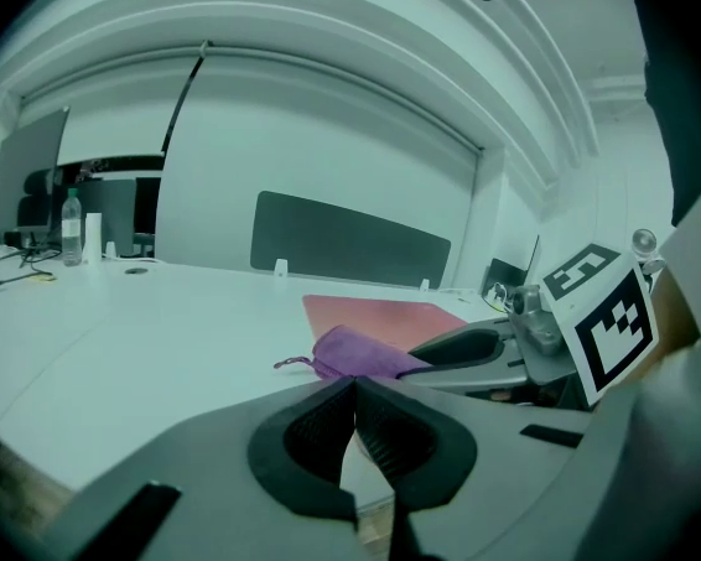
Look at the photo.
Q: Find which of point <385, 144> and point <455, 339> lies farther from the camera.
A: point <385, 144>
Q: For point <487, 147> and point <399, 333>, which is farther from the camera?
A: point <487, 147>
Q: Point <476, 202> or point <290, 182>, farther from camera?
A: point <476, 202>
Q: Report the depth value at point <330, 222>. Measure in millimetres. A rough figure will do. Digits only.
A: 574
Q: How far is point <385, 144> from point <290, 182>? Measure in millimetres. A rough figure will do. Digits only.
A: 532
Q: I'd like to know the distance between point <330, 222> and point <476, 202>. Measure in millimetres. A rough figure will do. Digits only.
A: 1123
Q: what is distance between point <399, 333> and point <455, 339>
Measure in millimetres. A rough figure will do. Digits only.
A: 186
